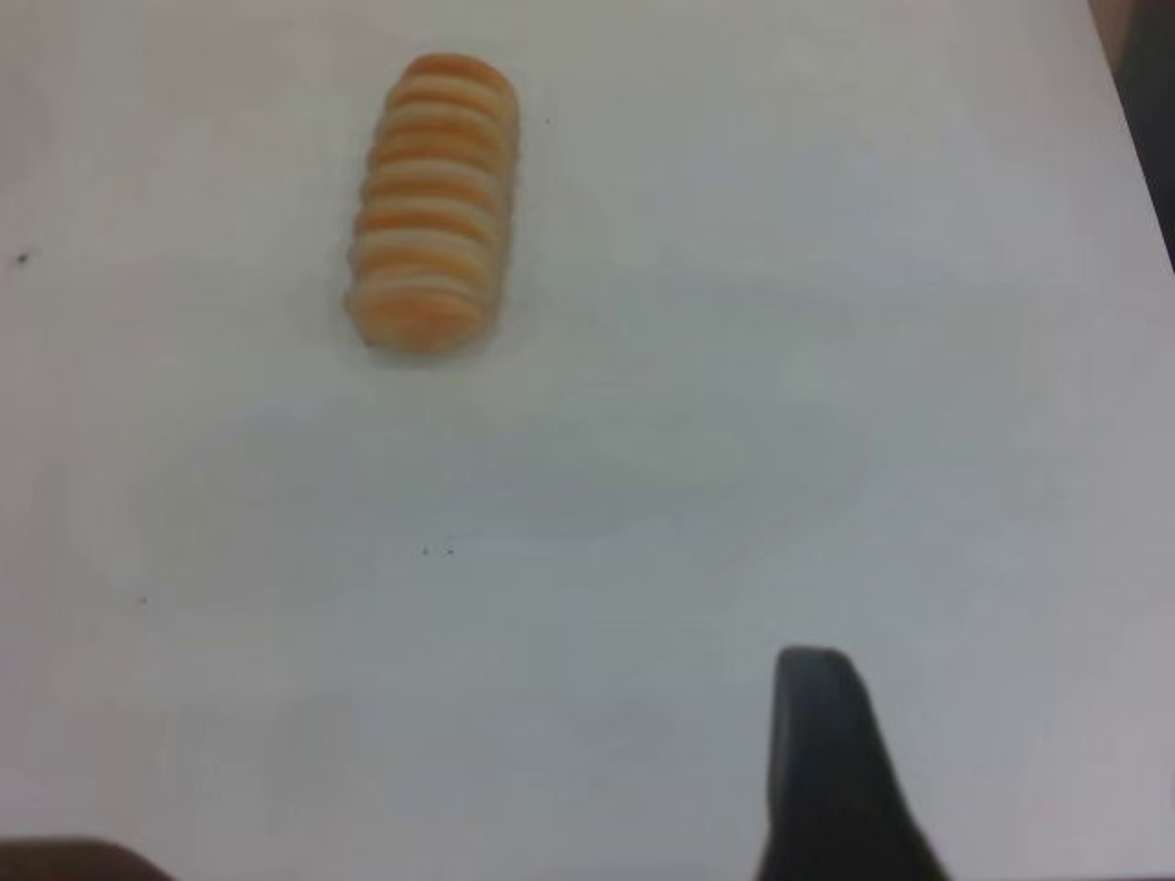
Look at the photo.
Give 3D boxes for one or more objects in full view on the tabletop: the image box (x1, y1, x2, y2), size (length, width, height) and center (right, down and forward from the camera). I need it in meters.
1. brown bread roll: [347, 55, 520, 354]; [0.136, 0.061, 0.045]; [-0.063, -0.099, 0.485] m

